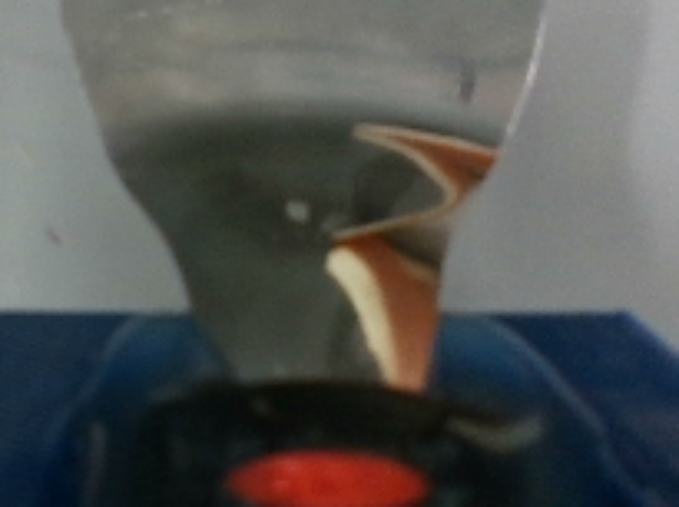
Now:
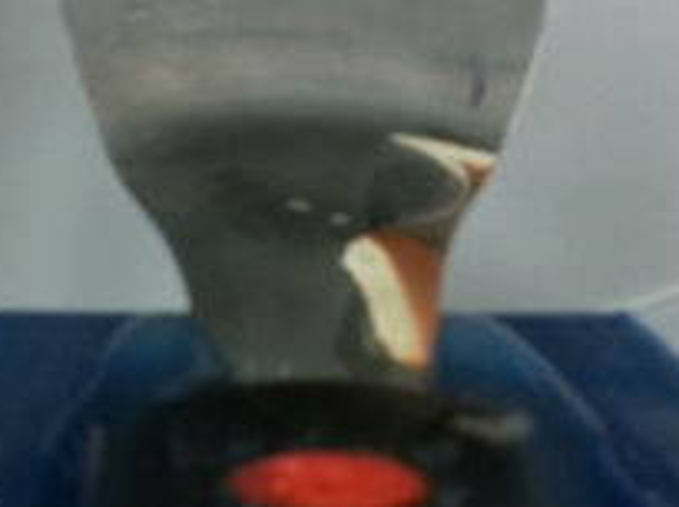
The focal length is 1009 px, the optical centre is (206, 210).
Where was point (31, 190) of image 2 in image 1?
out of view
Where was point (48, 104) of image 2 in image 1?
out of view
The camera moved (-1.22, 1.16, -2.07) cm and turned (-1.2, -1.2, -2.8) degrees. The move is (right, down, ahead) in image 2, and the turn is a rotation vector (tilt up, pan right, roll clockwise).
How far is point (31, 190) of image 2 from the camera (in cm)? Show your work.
Match in image 1: out of view, so can't triangulate
Depth by eye ≈ 16.3 cm
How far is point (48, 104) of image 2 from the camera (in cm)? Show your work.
Match in image 1: out of view, so can't triangulate
Depth by eye ≈ 16.5 cm
